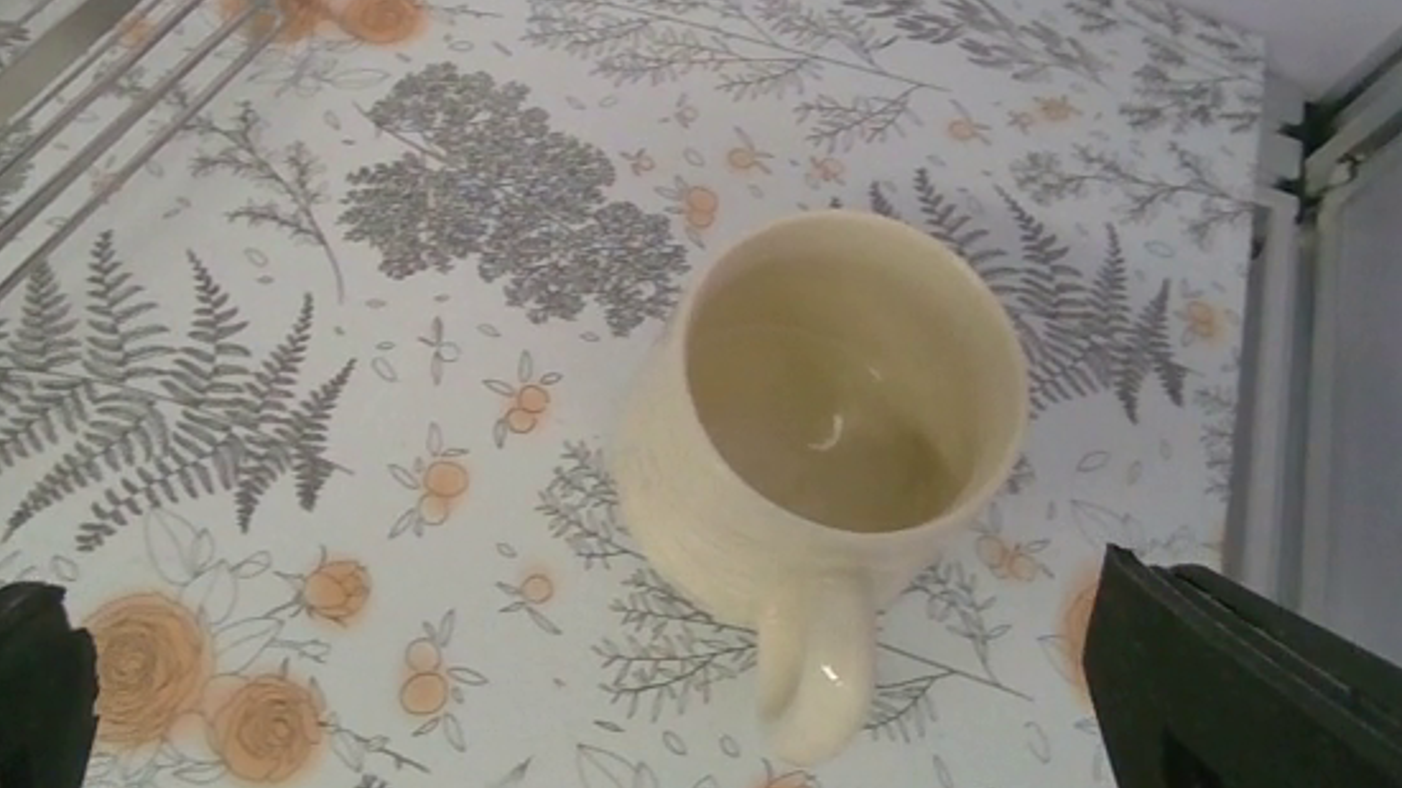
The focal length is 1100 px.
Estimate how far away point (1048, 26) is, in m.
0.447
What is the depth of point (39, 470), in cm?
32.3
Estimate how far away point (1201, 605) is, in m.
0.085
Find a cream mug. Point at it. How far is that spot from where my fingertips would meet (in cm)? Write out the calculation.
Where the fingertips would meet: pixel (613, 639), depth ≈ 9.5 cm
Cream mug: pixel (829, 394), depth ≈ 35.0 cm
Forward = object depth - fingertip depth = 35.0 - 9.5 = 25.5 cm
Right of the fingertips ≈ 7.4 cm
Down from the fingertips ≈ 1.2 cm
Distance = √(forward² + right² + down²) = √(25.5² + 7.4² + 1.2²) = 26.6 cm
